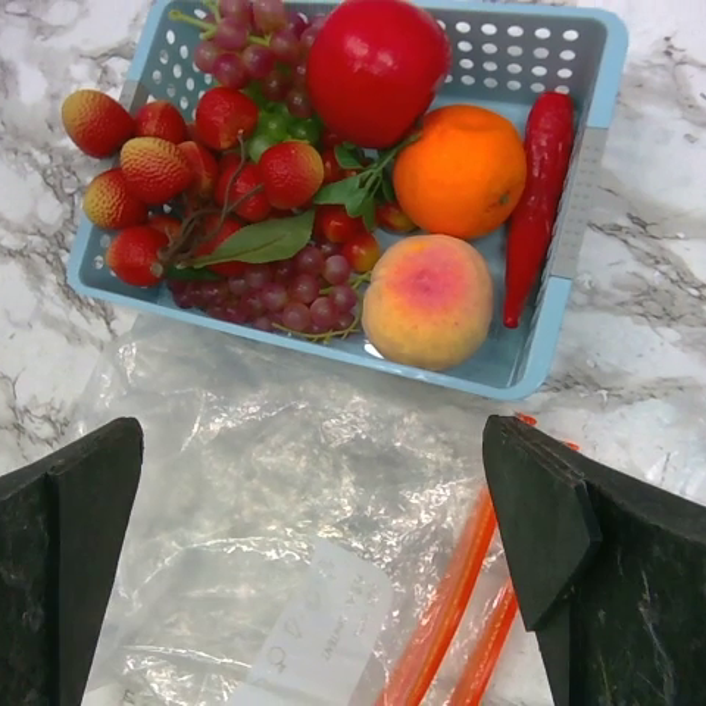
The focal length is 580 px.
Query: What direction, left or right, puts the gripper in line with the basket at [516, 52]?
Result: Right.
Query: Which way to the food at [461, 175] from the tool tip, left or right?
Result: Right.
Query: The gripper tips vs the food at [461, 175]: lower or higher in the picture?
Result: Lower.
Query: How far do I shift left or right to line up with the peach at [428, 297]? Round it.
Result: Right by 6 centimetres.
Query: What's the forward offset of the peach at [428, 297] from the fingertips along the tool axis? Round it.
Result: Approx. 14 centimetres.
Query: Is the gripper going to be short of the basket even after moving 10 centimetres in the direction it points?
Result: Yes.
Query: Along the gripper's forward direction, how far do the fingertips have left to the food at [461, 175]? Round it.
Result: Approx. 19 centimetres.
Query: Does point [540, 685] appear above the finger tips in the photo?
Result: No.
